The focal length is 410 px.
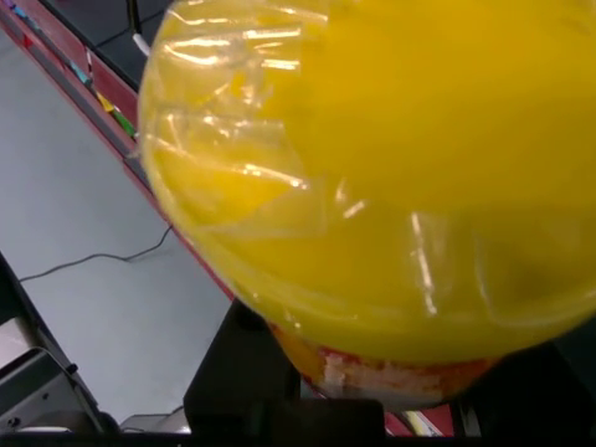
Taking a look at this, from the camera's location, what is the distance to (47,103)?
1.873 metres

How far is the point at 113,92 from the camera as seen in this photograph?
0.474m

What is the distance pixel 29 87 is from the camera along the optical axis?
193.7 centimetres

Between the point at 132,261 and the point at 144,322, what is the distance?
234mm

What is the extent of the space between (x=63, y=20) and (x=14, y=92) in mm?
1702

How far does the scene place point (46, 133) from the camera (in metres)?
1.795

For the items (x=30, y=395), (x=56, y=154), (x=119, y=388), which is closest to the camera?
(x=30, y=395)

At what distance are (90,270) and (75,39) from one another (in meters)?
1.115

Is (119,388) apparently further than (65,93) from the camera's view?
No

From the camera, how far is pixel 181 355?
125.6cm

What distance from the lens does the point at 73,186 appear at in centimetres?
164.6

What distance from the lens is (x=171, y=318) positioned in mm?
1320

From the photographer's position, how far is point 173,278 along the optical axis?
1384 mm

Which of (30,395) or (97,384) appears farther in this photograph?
(97,384)

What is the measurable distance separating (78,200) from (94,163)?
0.569 feet

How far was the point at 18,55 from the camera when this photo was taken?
80.72 inches

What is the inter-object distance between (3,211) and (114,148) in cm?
47.0

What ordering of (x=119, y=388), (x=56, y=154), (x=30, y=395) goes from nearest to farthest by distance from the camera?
1. (x=30, y=395)
2. (x=119, y=388)
3. (x=56, y=154)

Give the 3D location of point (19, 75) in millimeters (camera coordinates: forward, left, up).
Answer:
(1980, 1278, 685)

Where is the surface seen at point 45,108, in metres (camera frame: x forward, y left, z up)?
(1.862, 1.094, 0.501)

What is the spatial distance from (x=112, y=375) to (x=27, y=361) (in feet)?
3.029

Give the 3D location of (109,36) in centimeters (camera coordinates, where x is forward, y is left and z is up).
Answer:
(51.3, 22.7, 22.7)

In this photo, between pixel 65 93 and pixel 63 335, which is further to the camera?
pixel 65 93
